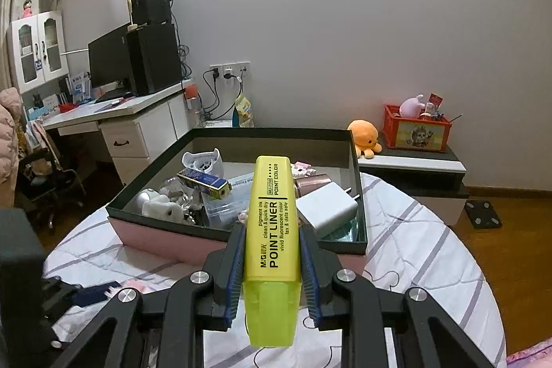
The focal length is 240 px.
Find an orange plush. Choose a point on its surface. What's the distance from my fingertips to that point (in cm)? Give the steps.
Where the fingertips would meet: at (272, 238), depth ≈ 12.9 cm
Orange plush: at (366, 137), depth ≈ 97.8 cm
Forward = object depth - fingertip depth = 97.8 - 12.9 = 84.9 cm
Right of the fingertips ≈ 40.9 cm
Down from the fingertips ≈ -17.9 cm
Total distance = sqrt(forward^2 + right^2 + down^2) = sqrt(84.9^2 + 40.9^2 + (-17.9)^2) = 95.9 cm
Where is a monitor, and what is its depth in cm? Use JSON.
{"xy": [110, 59], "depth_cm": 120.5}
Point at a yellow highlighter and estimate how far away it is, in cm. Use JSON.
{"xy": [273, 216], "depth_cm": 11.3}
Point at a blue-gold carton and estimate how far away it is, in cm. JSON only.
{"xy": [204, 181], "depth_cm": 27.5}
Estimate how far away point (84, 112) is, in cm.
112.5
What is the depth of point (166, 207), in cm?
25.1
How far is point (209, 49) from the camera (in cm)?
122.4
